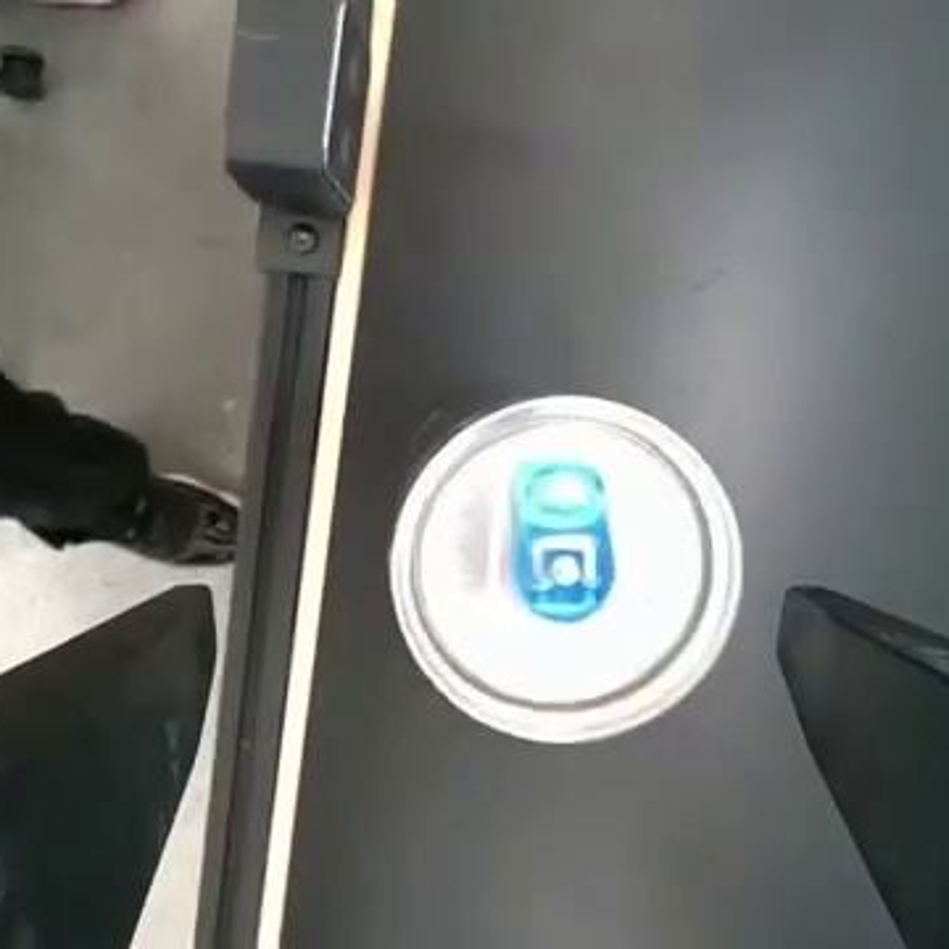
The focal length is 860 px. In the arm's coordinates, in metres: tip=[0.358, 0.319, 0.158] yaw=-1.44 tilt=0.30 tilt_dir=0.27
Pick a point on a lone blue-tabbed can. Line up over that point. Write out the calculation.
Lone blue-tabbed can: at (565, 560)
Spot straight below the gripper: (485, 590)
Error right in the picture ≈ 0.012 m
Error up in the picture ≈ 0.006 m
Picture right, in the arm's axes = (cos(yaw), sin(yaw)) = (cos(-1.44), sin(-1.44)) = (0.130, -0.991)
Picture up, in the arm's axes = (-sin(yaw), cos(yaw)) = (0.991, 0.130)
Move = error right × picture right + error up × picture up = 0.012 × (0.130, -0.991) + 0.006 × (0.991, 0.130) = (0.008, -0.011) m
New position = tip + move = (0.358, 0.319) + (0.008, -0.011) = (0.366, 0.308) m
Length of the move = √(0.008² + (-0.011)²) = 0.014 m
Lined up before the move (within 0.02 m)? 0.014 < 0.02, so yes
